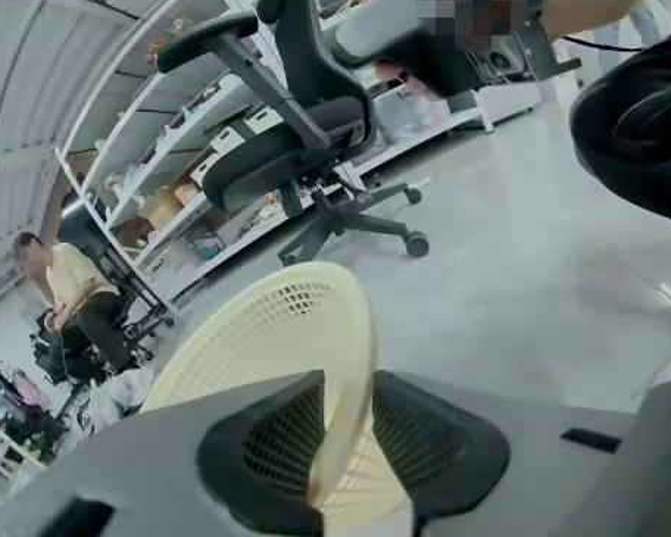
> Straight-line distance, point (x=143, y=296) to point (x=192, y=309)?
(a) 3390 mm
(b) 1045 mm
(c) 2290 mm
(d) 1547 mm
(d) 1547 mm
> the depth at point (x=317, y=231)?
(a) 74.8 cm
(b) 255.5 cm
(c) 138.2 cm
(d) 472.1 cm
(a) 74.8 cm
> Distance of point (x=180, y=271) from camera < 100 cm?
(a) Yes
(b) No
(b) No
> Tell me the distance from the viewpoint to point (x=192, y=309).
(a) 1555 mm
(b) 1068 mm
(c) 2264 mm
(a) 1555 mm
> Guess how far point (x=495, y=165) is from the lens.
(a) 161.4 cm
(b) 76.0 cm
(b) 76.0 cm
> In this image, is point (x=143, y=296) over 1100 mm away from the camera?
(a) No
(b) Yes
(b) Yes
